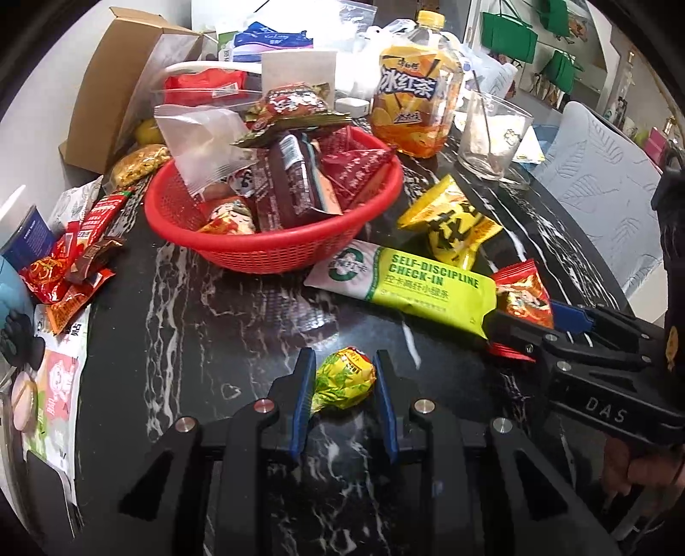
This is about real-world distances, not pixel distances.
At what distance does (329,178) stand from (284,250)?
0.07 meters

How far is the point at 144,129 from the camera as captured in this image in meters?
0.26

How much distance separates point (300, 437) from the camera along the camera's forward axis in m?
0.07

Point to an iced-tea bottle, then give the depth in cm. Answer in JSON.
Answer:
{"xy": [411, 106], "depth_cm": 24.0}

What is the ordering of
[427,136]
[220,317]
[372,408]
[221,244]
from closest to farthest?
[221,244], [372,408], [220,317], [427,136]

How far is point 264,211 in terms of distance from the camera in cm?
15.4

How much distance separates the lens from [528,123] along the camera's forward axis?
0.21 metres

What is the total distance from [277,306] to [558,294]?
24.3 cm

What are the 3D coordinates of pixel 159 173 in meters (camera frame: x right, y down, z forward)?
(-0.133, -0.085, 0.145)

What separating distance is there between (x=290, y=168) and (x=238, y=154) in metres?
0.06

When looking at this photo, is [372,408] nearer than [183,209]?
Yes

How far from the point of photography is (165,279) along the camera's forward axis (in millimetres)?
163

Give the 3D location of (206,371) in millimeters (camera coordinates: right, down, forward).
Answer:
(-76, 47, 130)

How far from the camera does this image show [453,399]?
13.1 centimetres

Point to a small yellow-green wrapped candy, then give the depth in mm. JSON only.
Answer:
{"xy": [344, 380], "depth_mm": 101}

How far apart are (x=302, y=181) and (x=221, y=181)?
2.83 inches

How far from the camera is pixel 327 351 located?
0.14 m

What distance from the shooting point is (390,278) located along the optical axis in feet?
0.53

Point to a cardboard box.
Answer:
(115, 93)

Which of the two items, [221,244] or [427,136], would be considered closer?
[221,244]

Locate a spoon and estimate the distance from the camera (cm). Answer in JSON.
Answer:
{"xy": [489, 134], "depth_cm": 23.9}

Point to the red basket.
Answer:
(273, 256)

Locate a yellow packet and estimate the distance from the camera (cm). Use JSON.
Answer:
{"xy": [458, 223], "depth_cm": 16.9}
